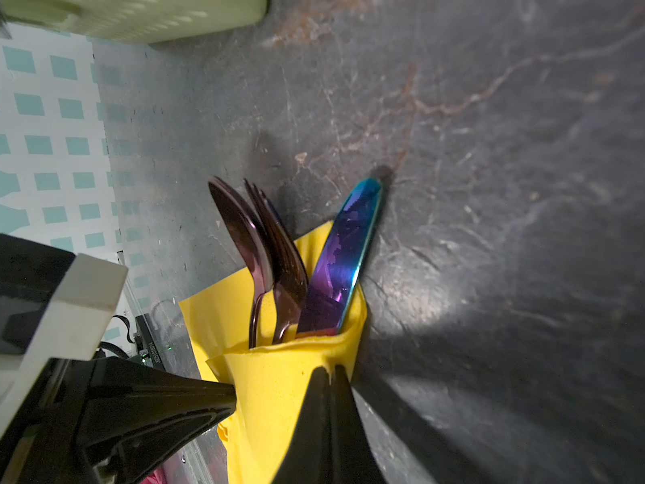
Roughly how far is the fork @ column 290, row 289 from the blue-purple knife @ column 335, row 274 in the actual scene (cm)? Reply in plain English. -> The real-world distance between the fork @ column 290, row 289 and the blue-purple knife @ column 335, row 274 is approximately 2.9 cm.
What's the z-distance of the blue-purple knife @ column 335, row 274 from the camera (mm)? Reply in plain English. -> The depth of the blue-purple knife @ column 335, row 274 is 88 mm.
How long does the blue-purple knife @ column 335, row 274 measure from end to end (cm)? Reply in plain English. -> The longest visible dimension of the blue-purple knife @ column 335, row 274 is 5.5 cm.
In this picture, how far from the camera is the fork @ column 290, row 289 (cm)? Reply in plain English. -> The distance from the camera to the fork @ column 290, row 289 is 10.9 cm.
